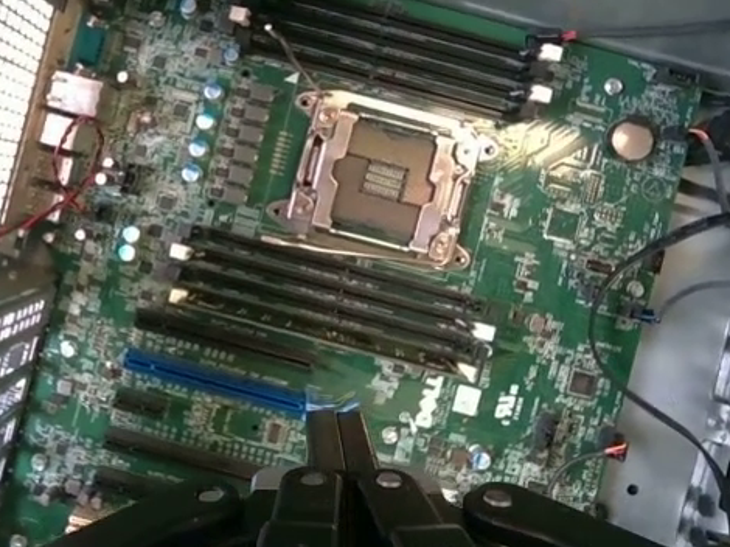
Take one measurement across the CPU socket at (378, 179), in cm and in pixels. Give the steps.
Physical size ≈ 8.2 cm
Edge pixels: (300, 161), (465, 200)
Size in pixels = √((465 − 300)² + (200 − 161)²) = 170 px
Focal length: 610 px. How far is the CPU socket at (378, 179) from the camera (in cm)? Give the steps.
Depth = focal length × physical size / size in pixels = 610 × 8.2 / 170 = 29.4 cm
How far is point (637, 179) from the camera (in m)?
0.300
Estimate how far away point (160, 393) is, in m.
0.303
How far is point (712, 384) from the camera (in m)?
0.314
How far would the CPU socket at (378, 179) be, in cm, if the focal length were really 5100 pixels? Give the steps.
Depth = focal length × physical size / size in pixels = 5100 × 8.2 / 170 = 246.0 cm
